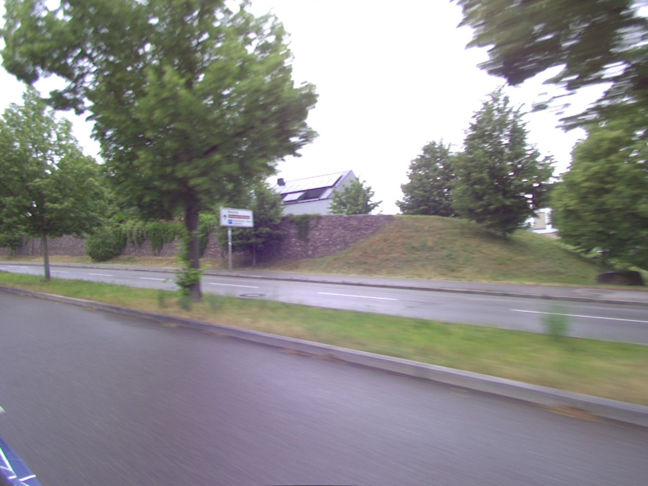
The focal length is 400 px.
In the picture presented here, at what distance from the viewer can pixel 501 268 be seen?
20116 millimetres

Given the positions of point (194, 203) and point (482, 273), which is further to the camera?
point (482, 273)

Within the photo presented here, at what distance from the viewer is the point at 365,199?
3017 centimetres

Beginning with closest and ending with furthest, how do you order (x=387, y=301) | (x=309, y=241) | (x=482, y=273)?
(x=387, y=301)
(x=482, y=273)
(x=309, y=241)

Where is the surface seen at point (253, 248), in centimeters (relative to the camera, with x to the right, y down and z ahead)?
(-515, 37, 2937)

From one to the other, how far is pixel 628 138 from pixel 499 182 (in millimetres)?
10826

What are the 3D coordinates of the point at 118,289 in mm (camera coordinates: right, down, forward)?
(-6930, 1532, 13452)

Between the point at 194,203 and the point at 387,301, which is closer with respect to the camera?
the point at 194,203

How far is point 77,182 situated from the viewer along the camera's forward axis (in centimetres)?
1596

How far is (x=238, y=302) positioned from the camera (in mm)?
10099

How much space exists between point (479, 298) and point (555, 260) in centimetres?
1343

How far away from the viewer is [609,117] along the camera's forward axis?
489 cm

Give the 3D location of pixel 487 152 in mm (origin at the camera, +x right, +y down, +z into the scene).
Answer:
(9040, -4872, 22646)

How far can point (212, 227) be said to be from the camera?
32.3 m

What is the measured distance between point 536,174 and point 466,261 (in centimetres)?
600

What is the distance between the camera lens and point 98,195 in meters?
17.0

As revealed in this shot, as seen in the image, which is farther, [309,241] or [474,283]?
[309,241]

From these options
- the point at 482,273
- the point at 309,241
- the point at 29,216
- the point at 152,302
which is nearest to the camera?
the point at 152,302

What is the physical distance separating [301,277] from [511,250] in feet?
38.2

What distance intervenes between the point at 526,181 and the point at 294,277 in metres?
13.5

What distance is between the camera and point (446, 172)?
100ft

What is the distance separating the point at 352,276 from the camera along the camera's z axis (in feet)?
65.9

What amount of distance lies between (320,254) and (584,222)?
14.8 metres
